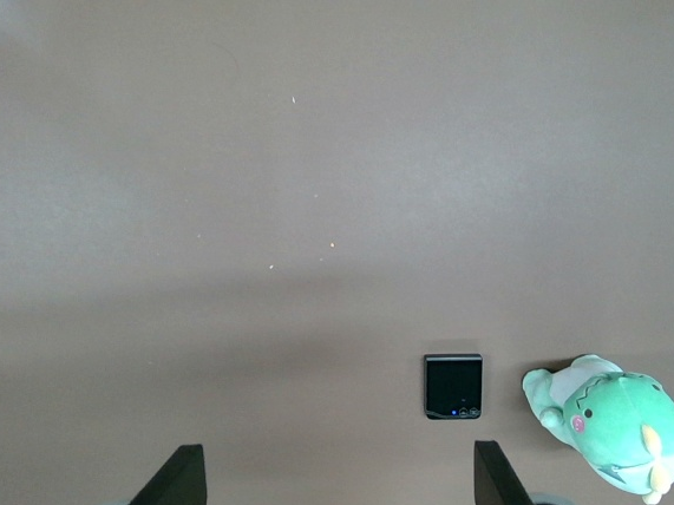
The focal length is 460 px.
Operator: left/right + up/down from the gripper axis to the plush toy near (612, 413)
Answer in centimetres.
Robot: 23.4 centimetres to the right and 8.6 centimetres down.
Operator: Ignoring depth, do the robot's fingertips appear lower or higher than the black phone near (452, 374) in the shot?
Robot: Lower.
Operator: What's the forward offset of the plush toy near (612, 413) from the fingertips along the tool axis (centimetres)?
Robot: Roughly 23.9 centimetres.
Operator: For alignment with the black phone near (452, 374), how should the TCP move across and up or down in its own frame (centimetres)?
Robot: 11.9 centimetres to the right and 10.0 centimetres down.
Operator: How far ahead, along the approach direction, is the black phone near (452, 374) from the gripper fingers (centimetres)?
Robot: Roughly 40.2 centimetres.
